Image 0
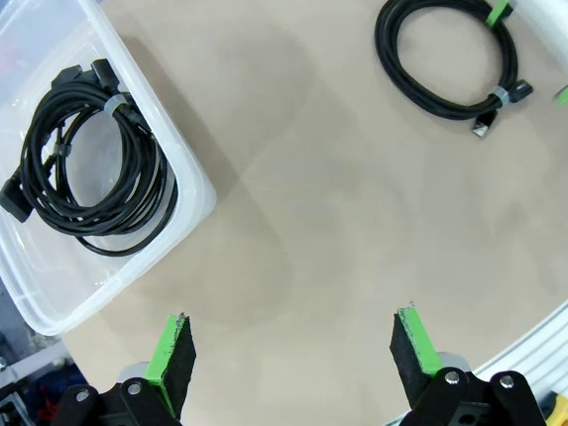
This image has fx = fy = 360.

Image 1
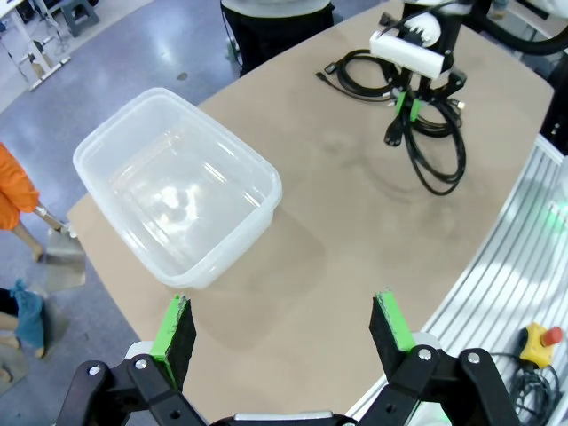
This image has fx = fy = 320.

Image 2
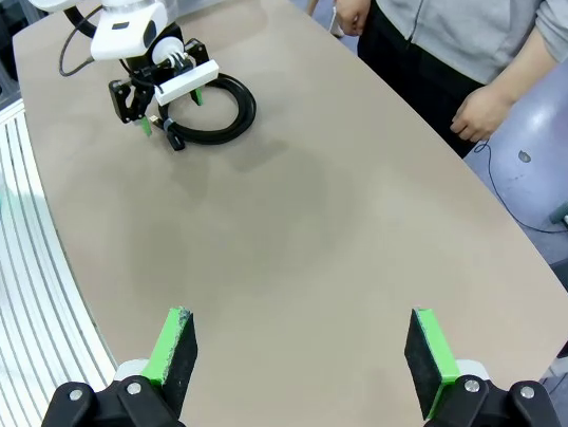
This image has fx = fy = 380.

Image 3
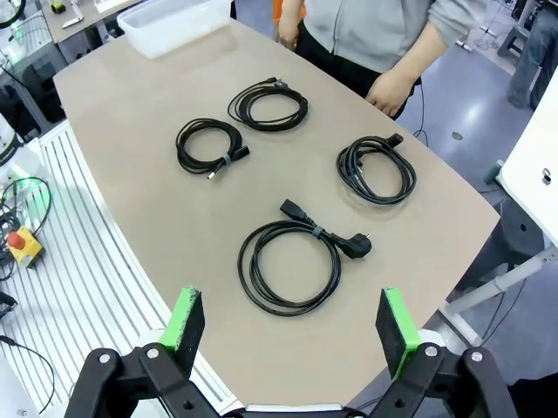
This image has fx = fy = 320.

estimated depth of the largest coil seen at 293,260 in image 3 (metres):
0.50
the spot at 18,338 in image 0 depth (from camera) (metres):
1.42
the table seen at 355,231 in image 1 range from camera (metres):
0.51
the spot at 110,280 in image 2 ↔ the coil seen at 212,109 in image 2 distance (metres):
0.31
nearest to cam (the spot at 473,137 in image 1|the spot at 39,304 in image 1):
spot at 473,137 in image 1
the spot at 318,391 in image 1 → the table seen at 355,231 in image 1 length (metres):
0.25
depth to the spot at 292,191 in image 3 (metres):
0.57
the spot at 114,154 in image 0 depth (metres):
0.35
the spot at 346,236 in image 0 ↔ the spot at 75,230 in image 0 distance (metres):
0.26
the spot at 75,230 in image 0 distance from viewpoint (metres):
0.31
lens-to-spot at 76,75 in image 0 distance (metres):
0.31
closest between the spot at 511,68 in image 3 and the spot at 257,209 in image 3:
spot at 257,209 in image 3
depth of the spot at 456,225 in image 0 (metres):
0.31
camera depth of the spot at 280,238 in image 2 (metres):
0.50
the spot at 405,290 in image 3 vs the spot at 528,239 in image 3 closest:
spot at 405,290 in image 3
